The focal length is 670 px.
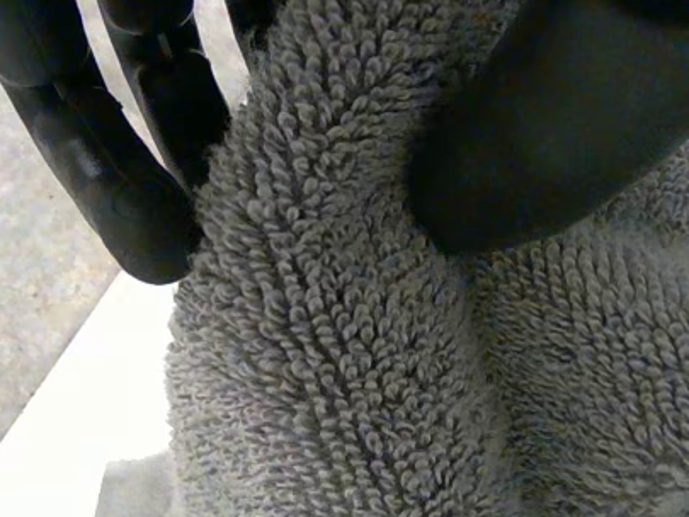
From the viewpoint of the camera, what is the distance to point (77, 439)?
47.2 centimetres

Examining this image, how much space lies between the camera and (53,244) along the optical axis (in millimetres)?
583

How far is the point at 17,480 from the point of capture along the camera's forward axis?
19.59 inches

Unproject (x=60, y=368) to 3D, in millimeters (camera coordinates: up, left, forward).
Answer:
(-95, 246, 576)

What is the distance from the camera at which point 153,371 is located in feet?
1.503

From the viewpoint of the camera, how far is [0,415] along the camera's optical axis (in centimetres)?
56.5

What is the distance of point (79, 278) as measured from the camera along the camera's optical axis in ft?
1.959

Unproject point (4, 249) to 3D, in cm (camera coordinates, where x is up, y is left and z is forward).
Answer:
(0.8, 28.5, 56.0)

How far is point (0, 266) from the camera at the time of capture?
1.838ft

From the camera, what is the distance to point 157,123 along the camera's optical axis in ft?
0.483

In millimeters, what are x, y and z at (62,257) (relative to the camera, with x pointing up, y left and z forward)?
(0, 248, 588)

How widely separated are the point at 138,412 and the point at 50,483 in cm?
9.2

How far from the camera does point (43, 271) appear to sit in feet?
1.902

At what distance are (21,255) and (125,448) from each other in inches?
9.21
